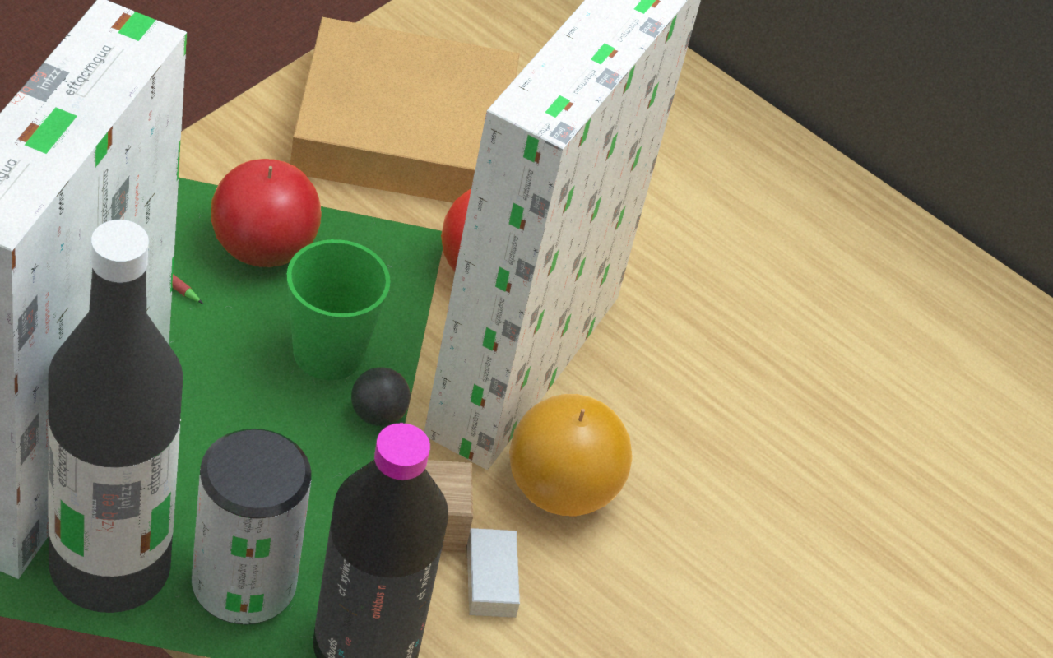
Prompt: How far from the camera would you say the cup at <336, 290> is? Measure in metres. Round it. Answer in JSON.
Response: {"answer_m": 1.6}

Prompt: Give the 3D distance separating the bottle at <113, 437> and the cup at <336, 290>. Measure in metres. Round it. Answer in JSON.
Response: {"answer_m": 0.3}

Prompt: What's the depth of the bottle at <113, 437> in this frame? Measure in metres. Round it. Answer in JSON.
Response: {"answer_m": 1.3}

